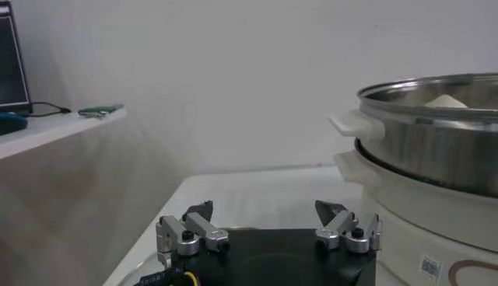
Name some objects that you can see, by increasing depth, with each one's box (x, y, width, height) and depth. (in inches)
1. stainless steel steamer basket: [331, 74, 167, 123]; 8.6 in
2. white electric steamer pot: [331, 74, 167, 212]; 9.4 in
3. dark blue computer mouse: [0, 112, 28, 23]; 16.0 in

